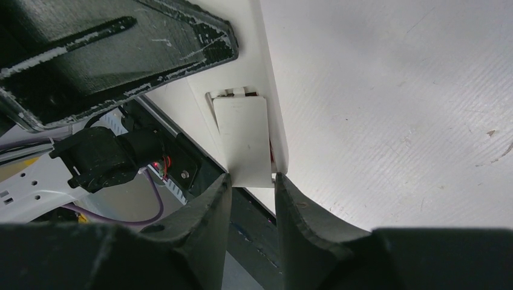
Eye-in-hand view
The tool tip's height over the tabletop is 16 cm.
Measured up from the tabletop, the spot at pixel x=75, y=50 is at 22 cm.
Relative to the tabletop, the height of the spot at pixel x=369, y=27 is 0 cm.
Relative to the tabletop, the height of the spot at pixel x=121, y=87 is 21 cm.
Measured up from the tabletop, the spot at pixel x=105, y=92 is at 21 cm.
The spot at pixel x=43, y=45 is 23 cm above the tabletop.
